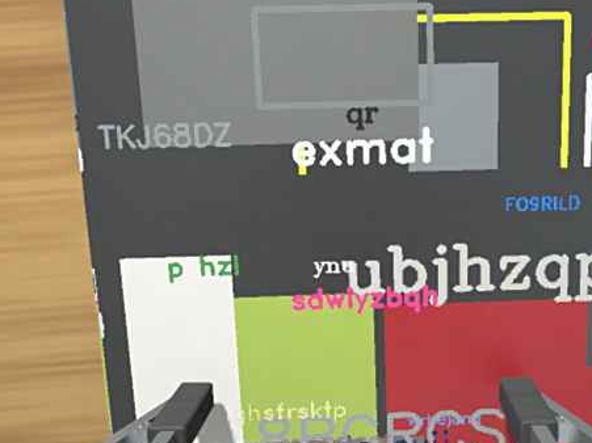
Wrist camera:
Query: Estimate the distance between the camera and the book at 365,219.
a: 15 cm
b: 7 cm
Result: a
Query: In the actual world, the book at 365,219 is how far from the spot at 365,76?
a: 3 cm
b: 2 cm
Result: a
Query: What's the depth of the spot at 7,370 in this frame?
a: 12 cm
b: 18 cm
Result: b
Query: What's the z-distance of the spot at 41,9 from the camera?
a: 16 cm
b: 6 cm
c: 9 cm
Result: a
Query: What is the Euclidean distance between the spot at 7,370 and the spot at 219,230?
a: 26 cm
b: 48 cm
c: 14 cm
d: 7 cm
Result: d
Query: Going by depth from the camera, is the spot at 365,76 the nearer one relative to the spot at 51,295?
a: Yes
b: No
Result: a
Query: Next, the distance between the spot at 51,295 and the spot at 41,9.
a: 5 cm
b: 7 cm
Result: b
